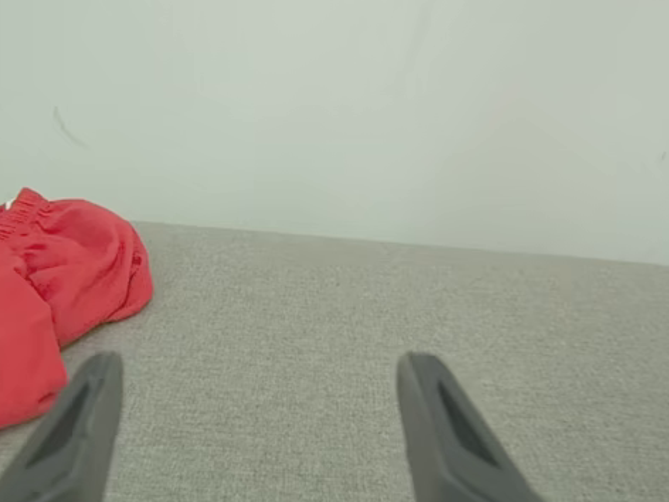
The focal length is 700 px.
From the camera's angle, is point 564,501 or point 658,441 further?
point 658,441

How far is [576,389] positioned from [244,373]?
0.150m

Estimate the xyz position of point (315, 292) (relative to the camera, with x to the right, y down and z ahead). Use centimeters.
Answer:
(-1.2, 2.4, 39.0)

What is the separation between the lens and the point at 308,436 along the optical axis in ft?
0.914

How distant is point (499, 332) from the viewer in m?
0.367

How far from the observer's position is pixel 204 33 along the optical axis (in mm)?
593

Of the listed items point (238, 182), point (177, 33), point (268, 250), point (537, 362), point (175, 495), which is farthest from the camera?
point (238, 182)

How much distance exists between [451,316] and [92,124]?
40.2 centimetres

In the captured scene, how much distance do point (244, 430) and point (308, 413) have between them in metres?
0.029

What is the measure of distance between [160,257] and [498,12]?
0.357 meters

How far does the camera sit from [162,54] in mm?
598

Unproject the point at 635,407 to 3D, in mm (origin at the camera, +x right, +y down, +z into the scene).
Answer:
(131, 69, 317)

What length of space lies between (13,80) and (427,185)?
0.385 meters

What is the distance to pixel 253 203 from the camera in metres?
0.659

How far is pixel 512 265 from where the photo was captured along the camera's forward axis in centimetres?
46.0

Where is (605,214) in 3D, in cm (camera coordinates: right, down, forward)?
(24.7, -3.2, 67.8)

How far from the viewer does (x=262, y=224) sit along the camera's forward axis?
2.191 feet

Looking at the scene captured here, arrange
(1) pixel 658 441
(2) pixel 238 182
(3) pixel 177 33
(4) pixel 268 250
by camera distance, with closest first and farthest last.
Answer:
(1) pixel 658 441
(4) pixel 268 250
(3) pixel 177 33
(2) pixel 238 182

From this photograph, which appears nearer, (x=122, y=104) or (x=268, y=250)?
(x=268, y=250)

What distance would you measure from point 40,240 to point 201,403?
0.150 meters

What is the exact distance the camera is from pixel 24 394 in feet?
0.870

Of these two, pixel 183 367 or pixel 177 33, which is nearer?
pixel 183 367

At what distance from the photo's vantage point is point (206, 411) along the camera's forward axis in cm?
28.6
